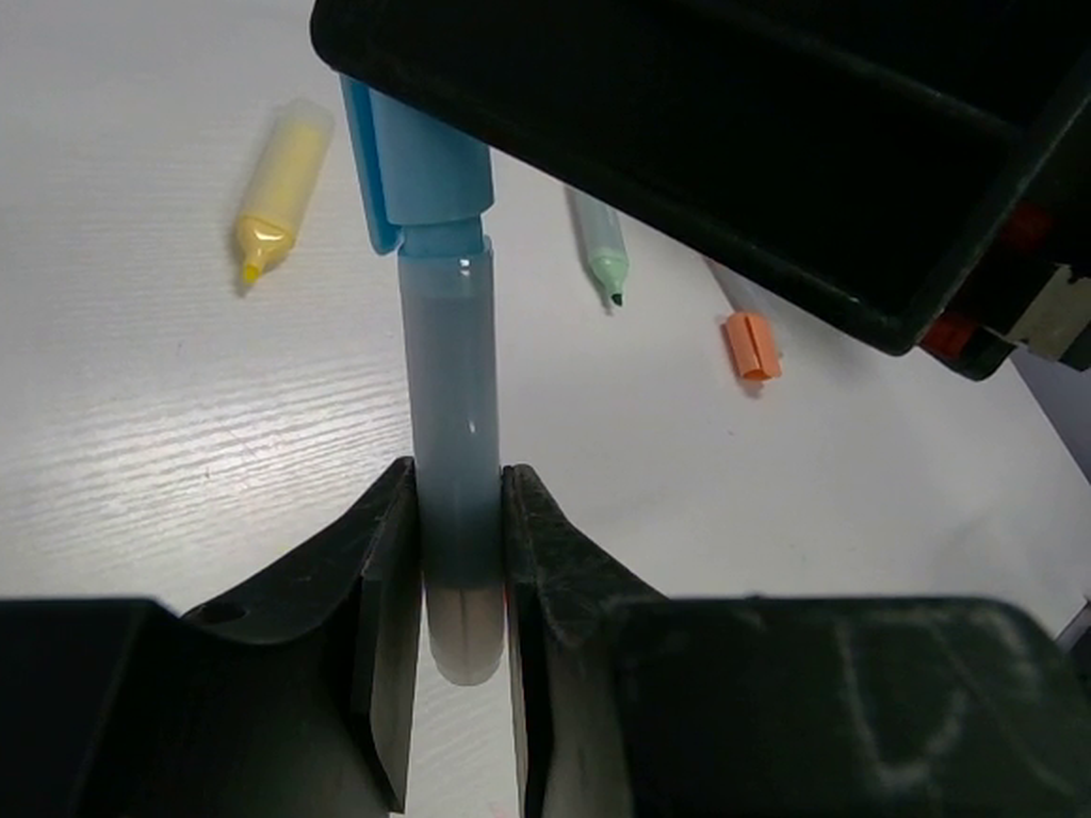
Operator: Point to the mint pen, then give the depth in centimeters.
Robot: x=602, y=253, 39 cm
Operator: Point to a yellow marker, then give the depth in centimeters.
Robot: x=283, y=187, 30 cm
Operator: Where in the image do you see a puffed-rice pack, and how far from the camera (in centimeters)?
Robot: I don't see a puffed-rice pack.
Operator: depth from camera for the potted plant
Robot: I can't spot any potted plant.
